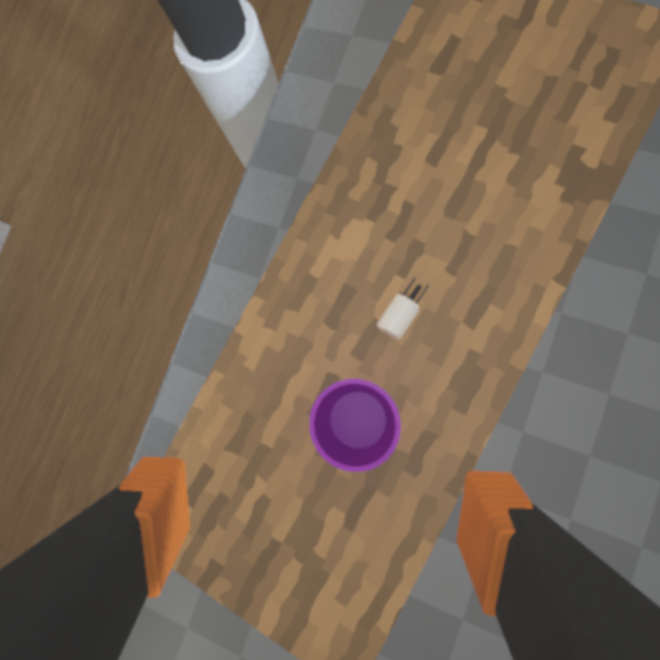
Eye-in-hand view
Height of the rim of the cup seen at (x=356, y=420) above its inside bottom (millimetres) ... 50 millimeters
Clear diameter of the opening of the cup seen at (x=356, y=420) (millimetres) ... 61 millimeters
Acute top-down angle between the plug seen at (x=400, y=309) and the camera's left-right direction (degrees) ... 56 deg
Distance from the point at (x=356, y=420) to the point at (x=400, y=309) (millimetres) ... 102 millimeters
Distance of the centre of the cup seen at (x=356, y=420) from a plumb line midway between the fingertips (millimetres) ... 6 millimeters
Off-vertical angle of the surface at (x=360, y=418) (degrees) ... 90 deg
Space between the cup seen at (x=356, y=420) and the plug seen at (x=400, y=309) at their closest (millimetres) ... 46 millimeters
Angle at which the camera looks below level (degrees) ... 79 deg
